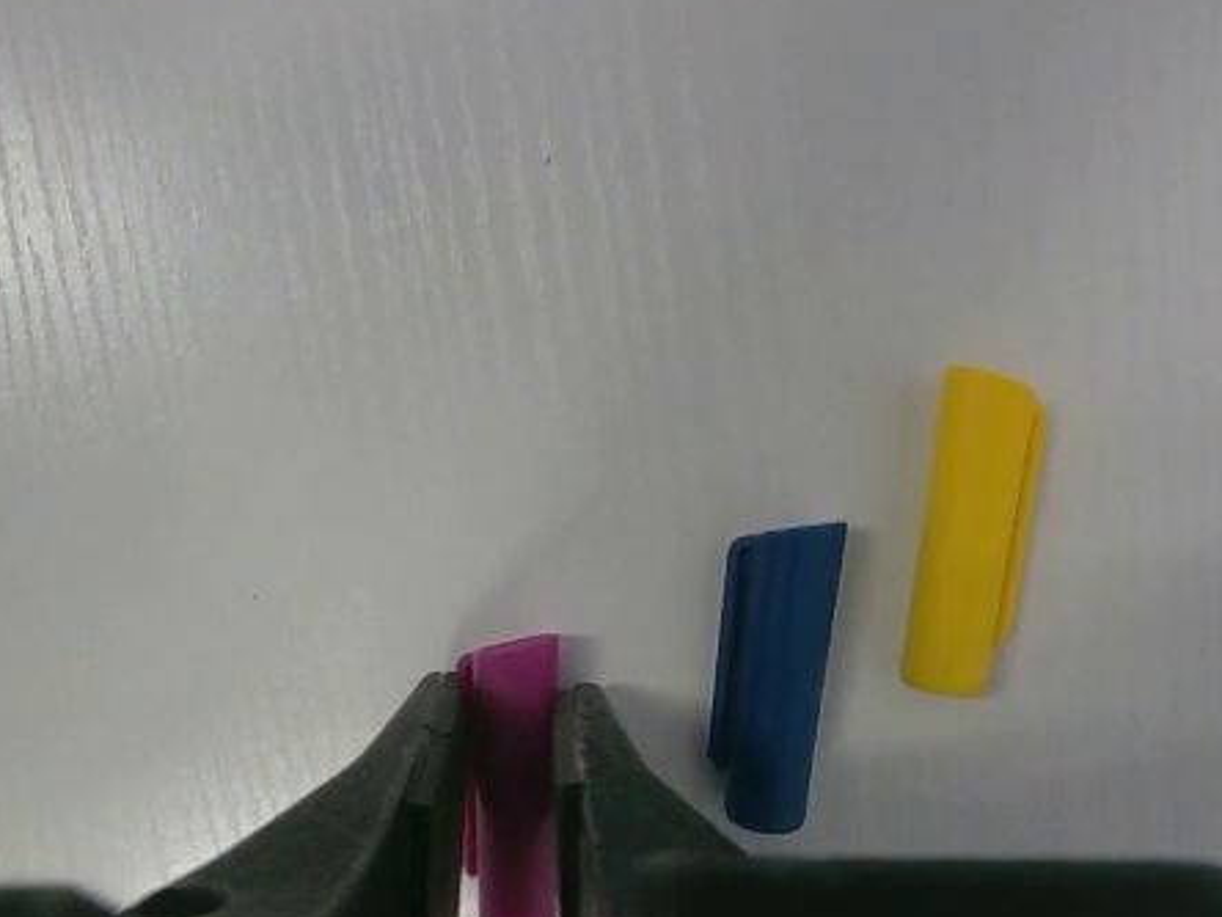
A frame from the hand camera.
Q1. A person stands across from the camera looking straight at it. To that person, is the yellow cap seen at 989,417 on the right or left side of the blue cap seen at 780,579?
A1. left

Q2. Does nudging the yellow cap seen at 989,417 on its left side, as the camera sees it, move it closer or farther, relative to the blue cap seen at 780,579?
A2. farther

